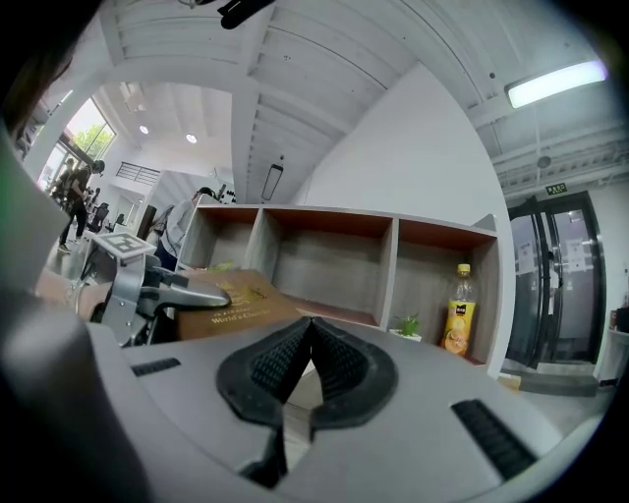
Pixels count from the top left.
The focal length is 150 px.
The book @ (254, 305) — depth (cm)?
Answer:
18.3
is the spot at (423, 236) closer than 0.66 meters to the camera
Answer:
Yes.
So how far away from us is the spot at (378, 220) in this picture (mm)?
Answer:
293
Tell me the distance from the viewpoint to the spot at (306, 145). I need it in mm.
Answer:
1857
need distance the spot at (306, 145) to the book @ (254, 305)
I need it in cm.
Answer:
225.7
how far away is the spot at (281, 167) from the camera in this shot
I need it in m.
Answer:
1.978
